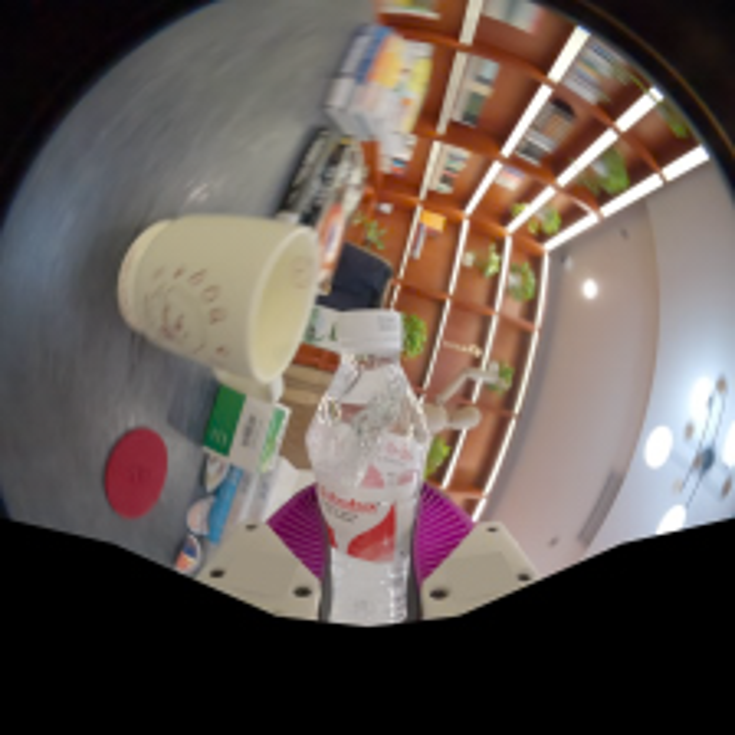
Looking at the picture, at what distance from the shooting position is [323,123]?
0.972 ft

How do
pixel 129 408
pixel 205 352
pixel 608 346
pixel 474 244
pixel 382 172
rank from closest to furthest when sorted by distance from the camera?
pixel 205 352, pixel 129 408, pixel 608 346, pixel 382 172, pixel 474 244

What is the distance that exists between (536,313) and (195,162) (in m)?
2.690

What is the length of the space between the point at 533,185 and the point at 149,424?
249.7cm

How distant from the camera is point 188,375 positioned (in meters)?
0.229

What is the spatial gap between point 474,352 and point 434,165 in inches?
61.63

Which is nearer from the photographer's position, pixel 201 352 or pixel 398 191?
pixel 201 352

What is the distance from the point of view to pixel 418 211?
2.214 m

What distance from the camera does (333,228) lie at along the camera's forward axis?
0.395 m

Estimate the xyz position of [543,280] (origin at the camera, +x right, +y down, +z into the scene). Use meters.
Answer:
(1.586, -0.781, 2.174)

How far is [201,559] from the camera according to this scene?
0.272 m

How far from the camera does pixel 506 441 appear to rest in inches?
88.56

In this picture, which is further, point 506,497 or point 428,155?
point 506,497

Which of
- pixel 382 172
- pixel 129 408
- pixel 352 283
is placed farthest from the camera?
pixel 382 172

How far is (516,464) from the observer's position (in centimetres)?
223.7

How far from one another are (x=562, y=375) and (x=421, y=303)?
135.2 cm

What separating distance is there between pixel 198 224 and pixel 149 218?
0.180 ft

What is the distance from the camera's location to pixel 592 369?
1.613 meters

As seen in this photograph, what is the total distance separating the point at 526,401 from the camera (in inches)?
88.12

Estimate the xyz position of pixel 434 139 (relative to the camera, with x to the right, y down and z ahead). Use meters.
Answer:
(0.417, -1.426, 1.336)

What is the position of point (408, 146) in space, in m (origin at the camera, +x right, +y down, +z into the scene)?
(0.296, -1.631, 1.638)

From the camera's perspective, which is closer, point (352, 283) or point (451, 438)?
point (352, 283)

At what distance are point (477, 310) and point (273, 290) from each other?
2.317m
